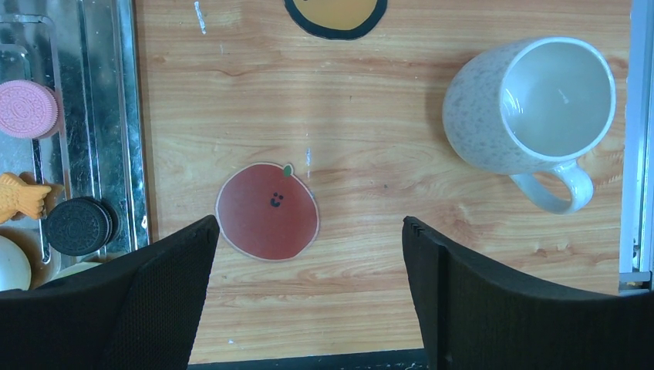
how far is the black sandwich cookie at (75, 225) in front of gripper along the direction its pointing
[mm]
Around 59 millimeters forward.
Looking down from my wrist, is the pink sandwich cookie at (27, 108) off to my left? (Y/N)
Y
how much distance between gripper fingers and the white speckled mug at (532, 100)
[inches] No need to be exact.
The fingertips are 9 inches from the white speckled mug at (532, 100).
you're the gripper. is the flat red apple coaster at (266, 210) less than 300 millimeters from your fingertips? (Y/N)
Y
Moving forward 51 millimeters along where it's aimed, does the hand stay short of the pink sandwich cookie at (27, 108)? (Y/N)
Y
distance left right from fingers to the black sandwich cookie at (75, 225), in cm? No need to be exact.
Around 19 centimeters left.
